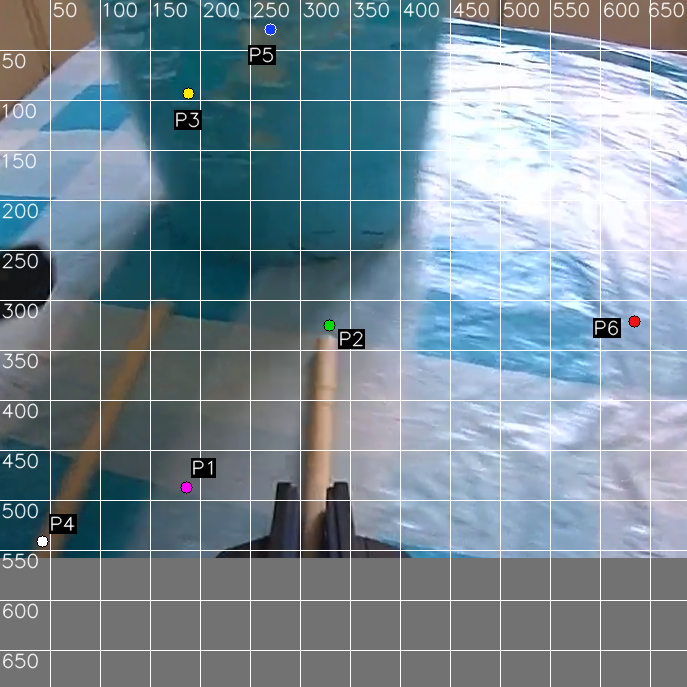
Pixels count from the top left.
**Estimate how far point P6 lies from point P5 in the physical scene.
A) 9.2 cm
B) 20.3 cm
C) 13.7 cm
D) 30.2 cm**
C

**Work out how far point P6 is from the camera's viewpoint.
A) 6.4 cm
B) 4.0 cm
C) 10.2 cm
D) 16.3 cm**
D

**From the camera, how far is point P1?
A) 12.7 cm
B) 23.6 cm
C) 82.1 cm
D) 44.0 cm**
A

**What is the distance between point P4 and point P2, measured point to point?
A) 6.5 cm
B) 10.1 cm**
B

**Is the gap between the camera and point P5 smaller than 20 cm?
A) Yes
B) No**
A

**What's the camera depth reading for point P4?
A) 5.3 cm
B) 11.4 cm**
B

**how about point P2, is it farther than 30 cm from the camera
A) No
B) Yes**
A

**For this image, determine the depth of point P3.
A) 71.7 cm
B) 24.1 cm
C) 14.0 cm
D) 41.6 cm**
C

